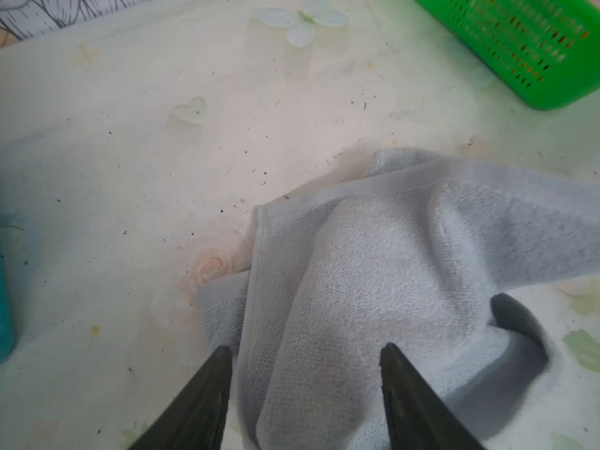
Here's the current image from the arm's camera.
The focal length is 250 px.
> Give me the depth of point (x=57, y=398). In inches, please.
approx. 7.1 inches
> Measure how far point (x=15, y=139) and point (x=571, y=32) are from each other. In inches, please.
approx. 20.0 inches
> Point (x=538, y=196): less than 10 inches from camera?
yes
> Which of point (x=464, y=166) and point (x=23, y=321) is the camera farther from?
point (x=23, y=321)
